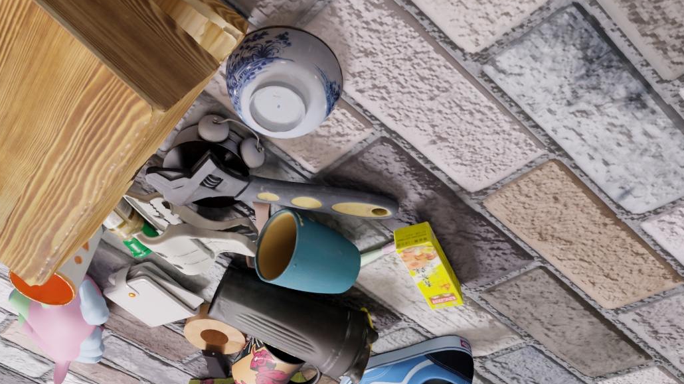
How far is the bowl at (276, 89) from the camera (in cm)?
56.4
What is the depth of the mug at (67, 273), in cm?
76.2
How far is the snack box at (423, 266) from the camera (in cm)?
70.9
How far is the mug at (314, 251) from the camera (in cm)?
71.2
